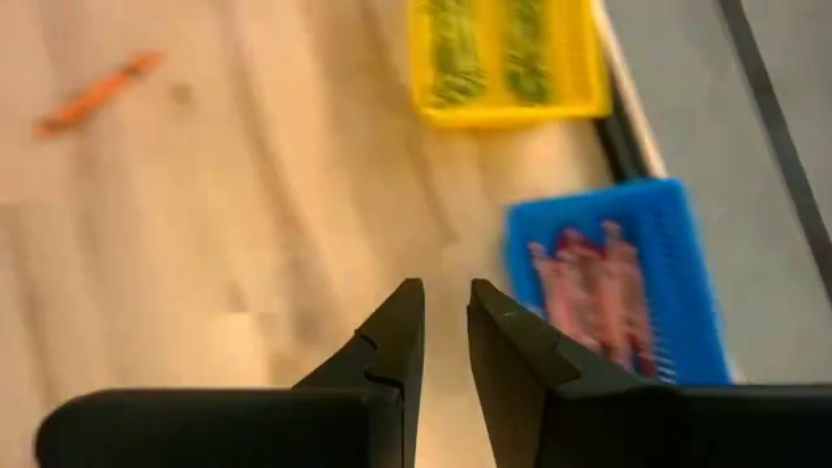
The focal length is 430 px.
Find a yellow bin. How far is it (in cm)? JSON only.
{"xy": [484, 34], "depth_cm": 30.9}
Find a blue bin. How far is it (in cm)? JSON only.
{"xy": [645, 203], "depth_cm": 27.0}
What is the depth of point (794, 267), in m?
1.24
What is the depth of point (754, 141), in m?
1.28
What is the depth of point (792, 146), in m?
1.29
